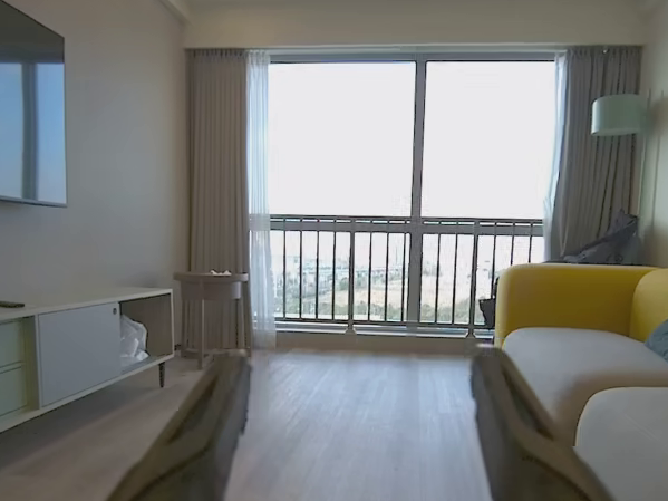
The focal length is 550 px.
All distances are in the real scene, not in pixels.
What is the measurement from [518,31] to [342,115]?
4.026 feet

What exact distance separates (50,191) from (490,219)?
256.6 centimetres

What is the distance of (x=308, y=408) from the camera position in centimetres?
244.4

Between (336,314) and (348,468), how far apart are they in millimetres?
2055

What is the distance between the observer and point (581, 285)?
259.3 cm

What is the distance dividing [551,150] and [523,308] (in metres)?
1.321

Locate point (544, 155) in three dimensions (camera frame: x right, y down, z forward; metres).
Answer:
(1.378, -0.617, 3.592)

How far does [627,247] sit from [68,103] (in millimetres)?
3058

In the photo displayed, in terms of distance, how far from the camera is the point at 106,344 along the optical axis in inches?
87.60

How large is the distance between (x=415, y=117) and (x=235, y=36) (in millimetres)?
1305

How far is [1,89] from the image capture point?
83.12 inches

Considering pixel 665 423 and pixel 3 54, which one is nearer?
pixel 665 423

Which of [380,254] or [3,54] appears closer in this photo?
[3,54]

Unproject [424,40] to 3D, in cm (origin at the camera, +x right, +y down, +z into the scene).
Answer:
(57.6, -133.0, 355.0)

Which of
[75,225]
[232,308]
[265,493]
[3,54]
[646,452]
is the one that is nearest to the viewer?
[646,452]

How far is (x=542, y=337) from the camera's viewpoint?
229.4cm

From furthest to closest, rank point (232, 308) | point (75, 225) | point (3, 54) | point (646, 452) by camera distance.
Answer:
point (232, 308) > point (75, 225) > point (3, 54) > point (646, 452)

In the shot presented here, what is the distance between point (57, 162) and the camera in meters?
2.411

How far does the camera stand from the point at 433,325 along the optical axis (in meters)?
3.733

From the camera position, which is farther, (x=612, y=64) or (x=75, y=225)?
(x=612, y=64)

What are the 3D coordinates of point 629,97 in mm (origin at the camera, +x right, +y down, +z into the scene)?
(1723, -890, 3184)

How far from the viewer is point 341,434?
2.114 m

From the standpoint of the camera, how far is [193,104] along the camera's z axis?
3733mm
